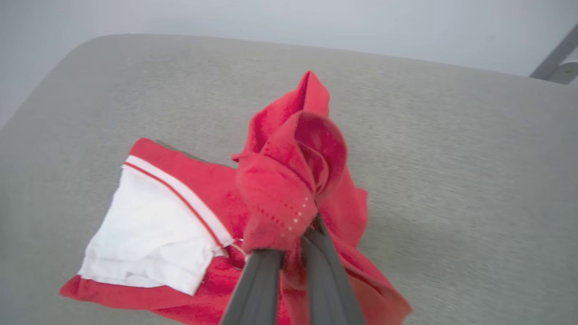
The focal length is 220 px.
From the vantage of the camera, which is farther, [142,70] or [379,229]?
[142,70]

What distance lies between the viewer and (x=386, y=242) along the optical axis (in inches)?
7.95

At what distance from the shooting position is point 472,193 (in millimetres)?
210

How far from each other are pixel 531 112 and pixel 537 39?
9.88 inches

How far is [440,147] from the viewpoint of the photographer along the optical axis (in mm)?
235

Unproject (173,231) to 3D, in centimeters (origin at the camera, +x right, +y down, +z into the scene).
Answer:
(-11.3, 6.9, 21.5)

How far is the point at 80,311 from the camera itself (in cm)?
23.1

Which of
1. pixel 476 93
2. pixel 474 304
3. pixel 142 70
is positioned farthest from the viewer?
pixel 142 70

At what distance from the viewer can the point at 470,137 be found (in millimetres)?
238

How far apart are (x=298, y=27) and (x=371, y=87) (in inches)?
12.45

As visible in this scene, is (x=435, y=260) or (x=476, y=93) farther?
(x=476, y=93)

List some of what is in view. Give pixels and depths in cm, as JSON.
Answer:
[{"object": "white sleeve", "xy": [154, 225], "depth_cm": 22.0}, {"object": "garment", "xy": [180, 190], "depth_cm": 22.9}]

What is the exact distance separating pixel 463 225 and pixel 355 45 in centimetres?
43.6

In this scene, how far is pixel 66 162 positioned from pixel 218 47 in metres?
0.290

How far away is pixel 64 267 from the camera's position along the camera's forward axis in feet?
0.826

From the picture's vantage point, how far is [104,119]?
0.332 metres

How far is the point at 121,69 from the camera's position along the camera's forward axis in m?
0.394

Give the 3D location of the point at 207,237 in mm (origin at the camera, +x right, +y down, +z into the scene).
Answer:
(-76, 71, 206)
